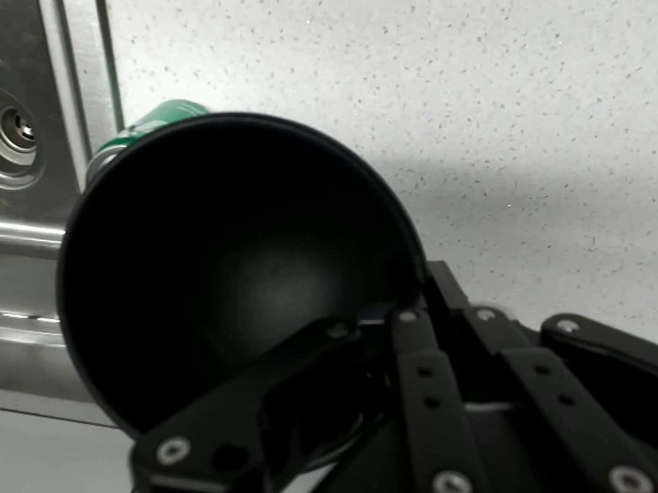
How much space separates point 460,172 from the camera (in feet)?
1.17

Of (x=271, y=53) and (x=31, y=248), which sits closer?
(x=271, y=53)

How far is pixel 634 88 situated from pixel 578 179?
6.4 cm

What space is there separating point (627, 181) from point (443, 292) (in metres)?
0.27

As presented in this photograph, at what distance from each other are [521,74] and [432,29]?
6.4cm

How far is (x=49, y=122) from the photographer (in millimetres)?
391

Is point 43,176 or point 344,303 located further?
point 43,176

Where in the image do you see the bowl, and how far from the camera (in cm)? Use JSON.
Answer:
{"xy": [226, 261], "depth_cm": 21.5}

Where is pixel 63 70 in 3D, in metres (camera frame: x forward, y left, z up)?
(0.364, 0.193, 0.128)

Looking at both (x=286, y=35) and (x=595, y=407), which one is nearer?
(x=595, y=407)

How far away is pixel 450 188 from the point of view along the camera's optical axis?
0.36 meters

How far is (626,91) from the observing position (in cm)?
31.6

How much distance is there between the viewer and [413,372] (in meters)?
0.10

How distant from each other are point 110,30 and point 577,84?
1.018 ft

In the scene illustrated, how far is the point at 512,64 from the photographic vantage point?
31.9cm

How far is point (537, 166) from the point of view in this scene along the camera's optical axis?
1.135ft

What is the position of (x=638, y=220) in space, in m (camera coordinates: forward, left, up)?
(0.353, -0.216, 0.018)

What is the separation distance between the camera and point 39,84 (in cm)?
37.9
